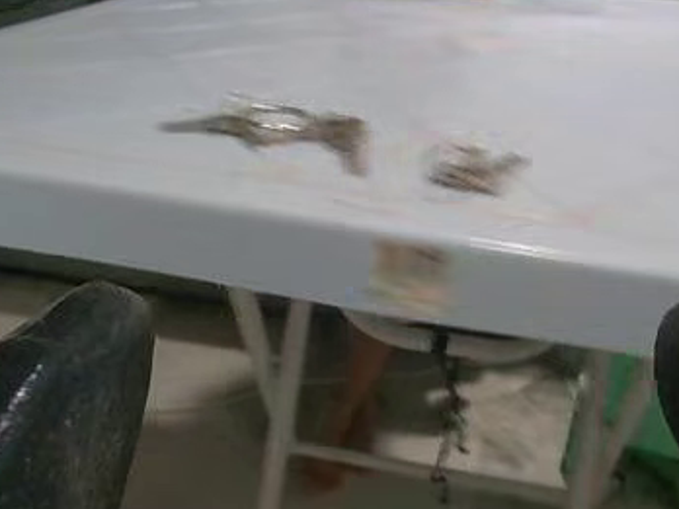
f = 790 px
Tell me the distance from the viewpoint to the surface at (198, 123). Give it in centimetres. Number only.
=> 42.6
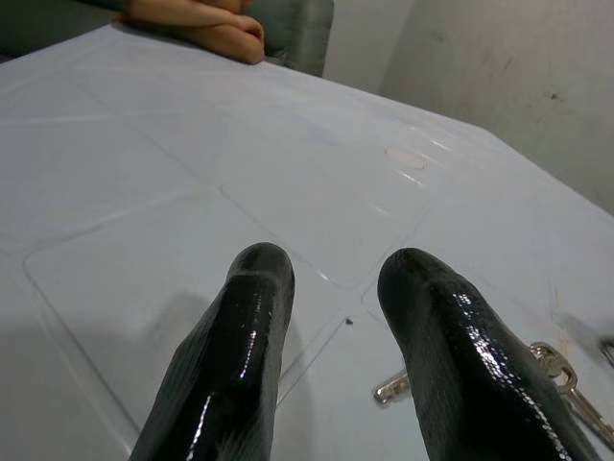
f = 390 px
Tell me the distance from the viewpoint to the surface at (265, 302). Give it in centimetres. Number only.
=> 7.2
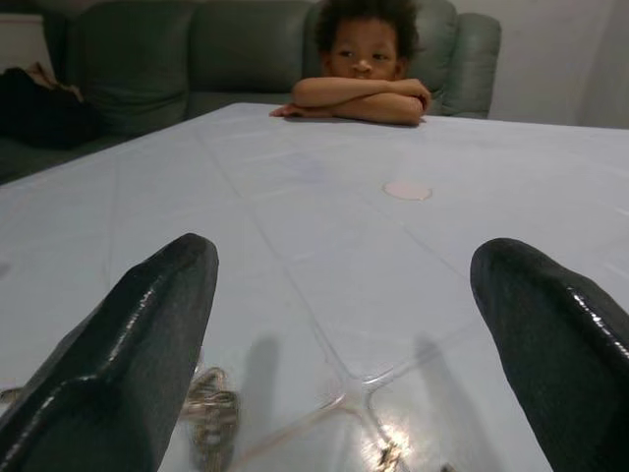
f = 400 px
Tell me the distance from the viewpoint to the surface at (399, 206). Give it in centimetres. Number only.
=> 36.6
